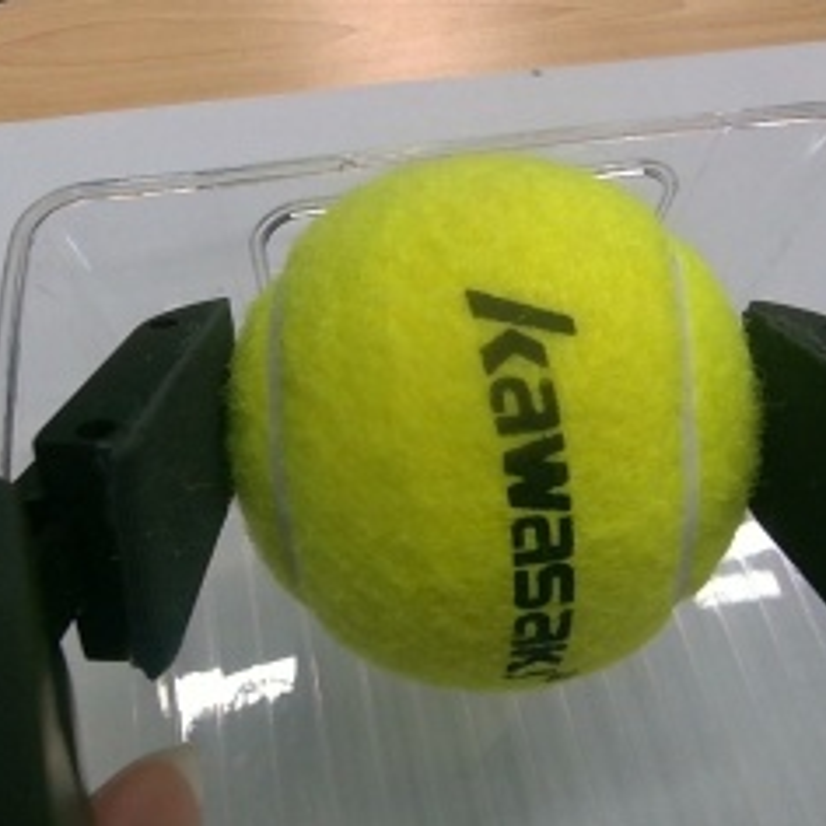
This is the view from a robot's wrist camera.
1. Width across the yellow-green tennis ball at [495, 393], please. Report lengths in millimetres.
Probably around 51 millimetres.
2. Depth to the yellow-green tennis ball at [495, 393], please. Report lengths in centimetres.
Around 6 centimetres.
